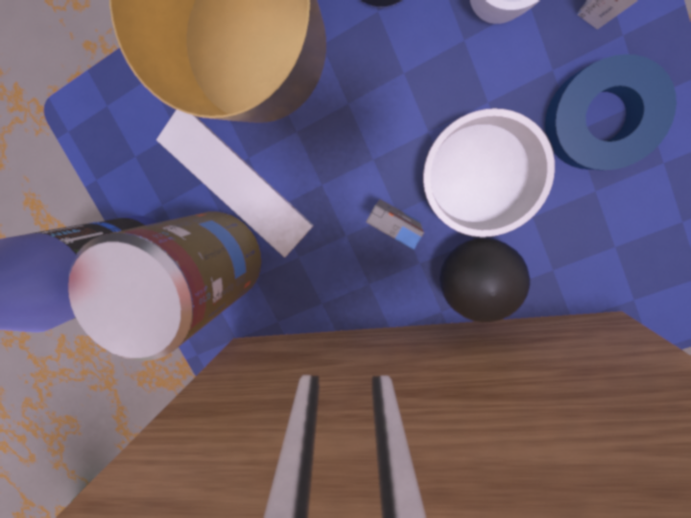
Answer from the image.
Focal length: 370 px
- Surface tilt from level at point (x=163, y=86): 86°
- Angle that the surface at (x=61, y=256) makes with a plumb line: 0°
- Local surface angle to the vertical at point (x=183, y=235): 0°
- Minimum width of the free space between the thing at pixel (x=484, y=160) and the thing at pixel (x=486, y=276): 0.003 m
